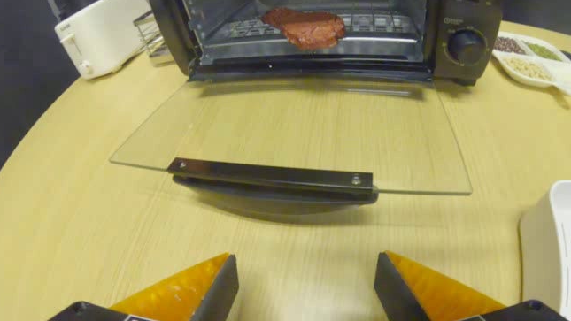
> How far off is the spot at (x=82, y=140) from whoever took this picture (centimeters)?
31.1cm.
> Tell me the distance from the camera to the spot at (x=165, y=42). Answer in centimeters.
27.8cm.
> Need to know how much deeper the spot at (x=175, y=141) is than the spot at (x=442, y=271). Answer in centimeters.
12.6cm.
